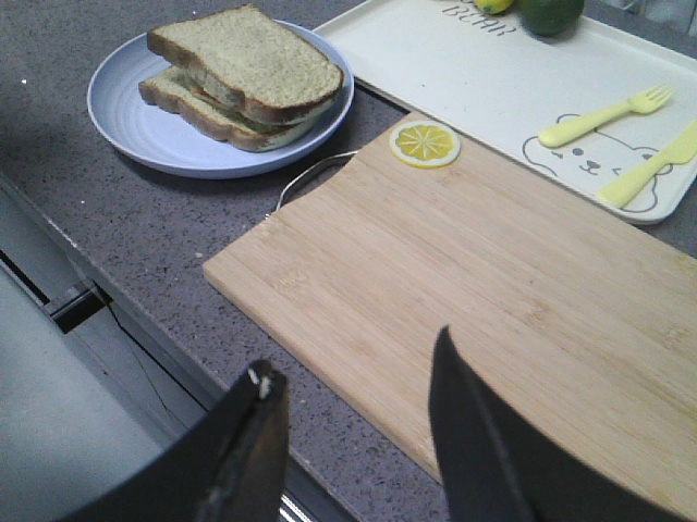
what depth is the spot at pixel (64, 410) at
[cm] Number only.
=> 119.3
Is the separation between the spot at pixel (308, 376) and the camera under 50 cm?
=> yep
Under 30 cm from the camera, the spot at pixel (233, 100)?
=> nope
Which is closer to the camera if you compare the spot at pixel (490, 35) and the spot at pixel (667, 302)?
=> spot at pixel (667, 302)
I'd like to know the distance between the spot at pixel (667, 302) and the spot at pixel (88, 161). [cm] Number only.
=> 44.5
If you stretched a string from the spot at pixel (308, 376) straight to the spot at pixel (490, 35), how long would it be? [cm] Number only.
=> 44.2
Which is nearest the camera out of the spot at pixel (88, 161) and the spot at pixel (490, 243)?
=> spot at pixel (490, 243)
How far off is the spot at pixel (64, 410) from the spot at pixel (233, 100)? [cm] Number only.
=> 104.8
